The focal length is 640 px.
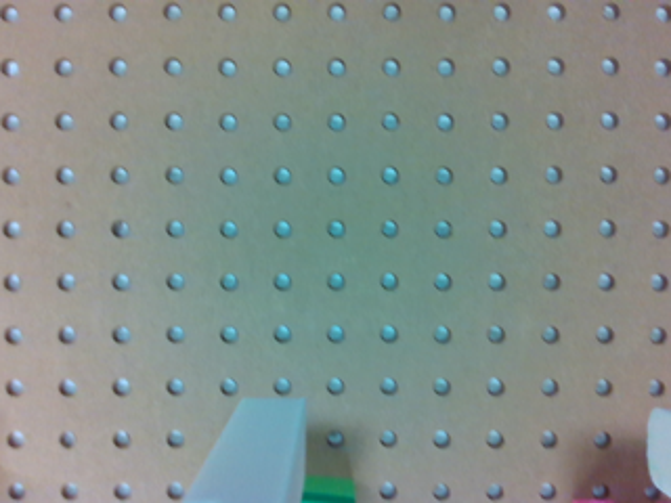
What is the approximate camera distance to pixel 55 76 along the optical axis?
11.92 inches

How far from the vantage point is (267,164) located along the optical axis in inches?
11.95

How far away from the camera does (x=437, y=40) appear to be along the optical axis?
0.990 ft

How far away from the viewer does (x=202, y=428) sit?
12.15 inches

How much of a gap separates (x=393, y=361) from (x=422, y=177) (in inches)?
3.50

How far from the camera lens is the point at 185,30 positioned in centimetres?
30.2

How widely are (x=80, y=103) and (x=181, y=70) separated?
1.95 inches

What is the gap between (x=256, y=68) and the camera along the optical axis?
302mm

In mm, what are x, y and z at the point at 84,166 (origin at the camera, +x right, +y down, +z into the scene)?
(-118, -39, 304)

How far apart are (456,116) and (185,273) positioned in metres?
0.148

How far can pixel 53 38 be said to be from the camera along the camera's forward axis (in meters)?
0.302

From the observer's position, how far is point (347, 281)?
305mm

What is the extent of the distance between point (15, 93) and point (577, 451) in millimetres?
314

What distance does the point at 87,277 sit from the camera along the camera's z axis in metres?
0.306

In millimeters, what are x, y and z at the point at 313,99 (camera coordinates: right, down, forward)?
(-11, -71, 302)

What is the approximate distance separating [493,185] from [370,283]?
2.93 inches

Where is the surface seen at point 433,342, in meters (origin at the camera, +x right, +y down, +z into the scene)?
(0.046, 0.044, 0.306)

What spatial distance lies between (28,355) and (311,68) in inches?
7.50
